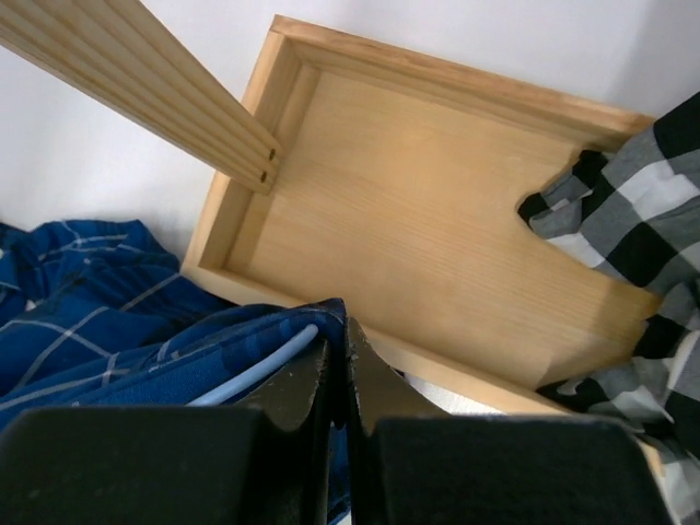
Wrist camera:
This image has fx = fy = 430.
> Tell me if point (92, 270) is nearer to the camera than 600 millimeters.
Yep
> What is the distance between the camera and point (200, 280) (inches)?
13.9
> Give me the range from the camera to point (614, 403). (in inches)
12.4
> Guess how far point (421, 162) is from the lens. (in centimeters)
37.4
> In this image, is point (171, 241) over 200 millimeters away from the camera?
Yep
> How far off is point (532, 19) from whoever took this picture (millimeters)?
371
